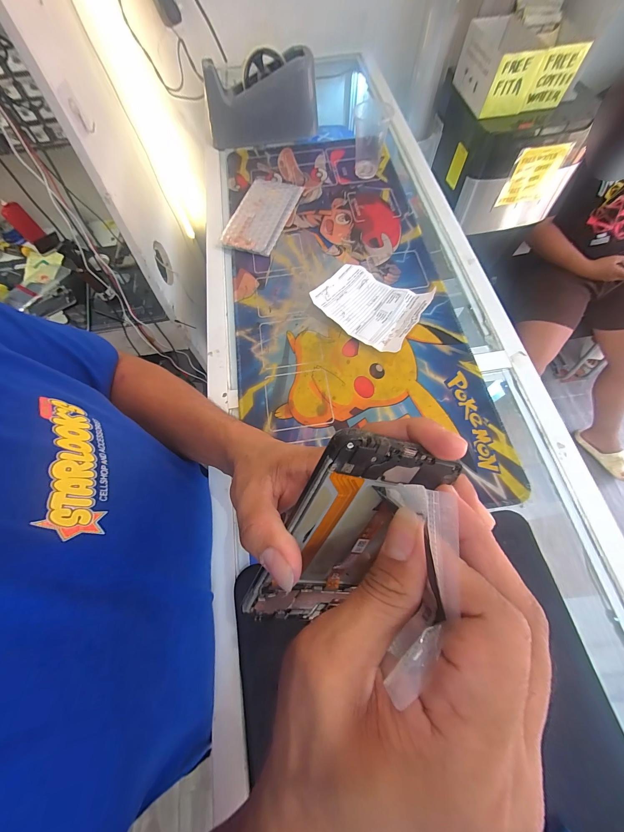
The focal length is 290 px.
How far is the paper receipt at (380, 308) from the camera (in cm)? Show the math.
Edge pixels: (324, 282), (414, 326)
Real size ≈ 13.6 cm
Size in pixels = sqrt((414 - 324)^2 + (326 - 282)^2) = 100 px
Depth = focal length * real size / size in pixels = 290 * 13.6 / 100 = 39.4 cm
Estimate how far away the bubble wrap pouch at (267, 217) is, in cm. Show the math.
Edge pixels: (280, 181), (241, 251)
Real size ≈ 13.0 cm
Size in pixels = sqrt((280 - 241)^2 + (251 - 181)^2) = 80 px
Depth = focal length * real size / size in pixels = 290 * 13.0 / 80 = 47.1 cm
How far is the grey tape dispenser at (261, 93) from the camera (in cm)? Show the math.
Edge pixels: (206, 98), (316, 98)
Real size ≈ 20.6 cm
Size in pixels = 316 - 206 = 110 px
Depth = focal length * real size / size in pixels = 290 * 20.6 / 110 = 54.3 cm
